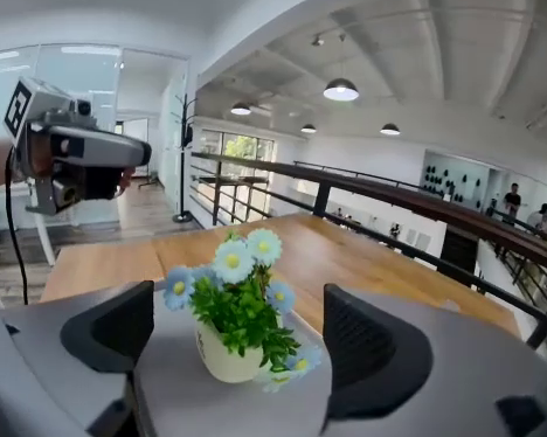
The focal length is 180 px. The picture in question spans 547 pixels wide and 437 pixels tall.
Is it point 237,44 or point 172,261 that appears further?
point 237,44

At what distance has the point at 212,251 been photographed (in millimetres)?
468

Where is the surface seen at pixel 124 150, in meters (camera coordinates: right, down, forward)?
(-0.123, -0.057, 0.109)

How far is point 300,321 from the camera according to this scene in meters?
0.286

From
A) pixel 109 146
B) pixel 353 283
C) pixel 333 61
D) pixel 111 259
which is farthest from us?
pixel 333 61

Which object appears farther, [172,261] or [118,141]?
[172,261]

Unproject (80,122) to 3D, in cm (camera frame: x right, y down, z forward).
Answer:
(-21.4, -10.9, 10.9)

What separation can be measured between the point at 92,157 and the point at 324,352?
15.09 inches

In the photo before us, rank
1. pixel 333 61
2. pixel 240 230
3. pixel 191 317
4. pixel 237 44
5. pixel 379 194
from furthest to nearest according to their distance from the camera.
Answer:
1. pixel 333 61
2. pixel 237 44
3. pixel 379 194
4. pixel 240 230
5. pixel 191 317

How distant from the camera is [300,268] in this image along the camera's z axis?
47.8 cm

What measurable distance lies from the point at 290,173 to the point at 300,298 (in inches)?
35.40

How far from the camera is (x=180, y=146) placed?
77.57 inches

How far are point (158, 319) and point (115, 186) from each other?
22.7cm

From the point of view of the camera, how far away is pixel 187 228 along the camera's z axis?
2265 mm

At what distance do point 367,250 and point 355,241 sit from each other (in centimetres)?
7.4

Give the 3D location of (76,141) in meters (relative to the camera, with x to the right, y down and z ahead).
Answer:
(-0.162, -0.063, 0.083)

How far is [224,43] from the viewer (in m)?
1.352

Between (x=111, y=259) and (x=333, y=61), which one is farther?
(x=333, y=61)

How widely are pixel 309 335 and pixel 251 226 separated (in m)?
0.463

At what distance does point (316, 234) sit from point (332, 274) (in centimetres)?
24.9

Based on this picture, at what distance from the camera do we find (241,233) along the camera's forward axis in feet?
2.010

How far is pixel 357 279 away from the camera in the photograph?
46.3 centimetres

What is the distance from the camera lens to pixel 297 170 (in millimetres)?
1098
